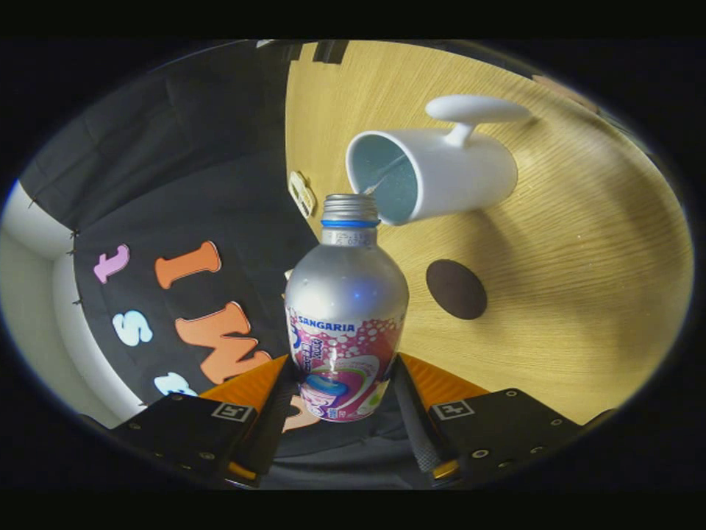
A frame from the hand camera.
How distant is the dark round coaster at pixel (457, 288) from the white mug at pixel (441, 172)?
0.154 m

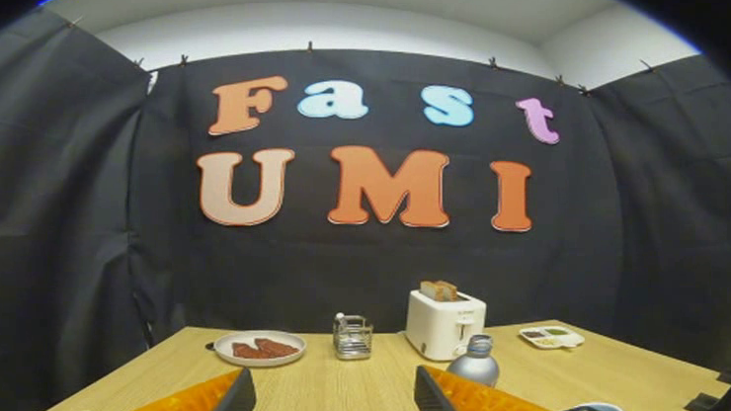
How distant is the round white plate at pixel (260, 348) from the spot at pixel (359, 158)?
0.595 m

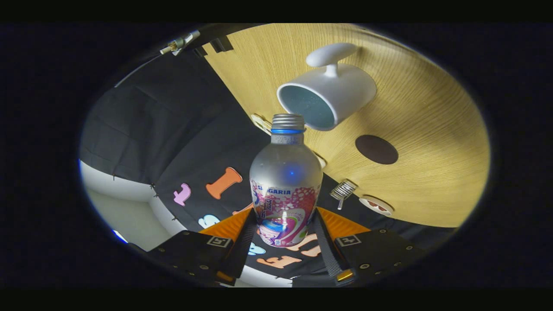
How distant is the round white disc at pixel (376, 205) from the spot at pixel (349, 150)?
0.311 m

